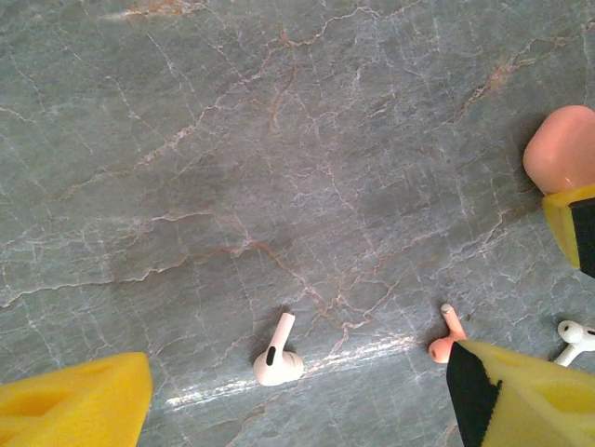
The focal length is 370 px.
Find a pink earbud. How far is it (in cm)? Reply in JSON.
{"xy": [441, 346], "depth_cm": 18.9}
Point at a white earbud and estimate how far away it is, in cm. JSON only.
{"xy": [579, 335], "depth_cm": 21.3}
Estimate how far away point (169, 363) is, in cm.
15.9
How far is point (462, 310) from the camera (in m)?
0.20
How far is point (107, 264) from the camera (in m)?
0.15
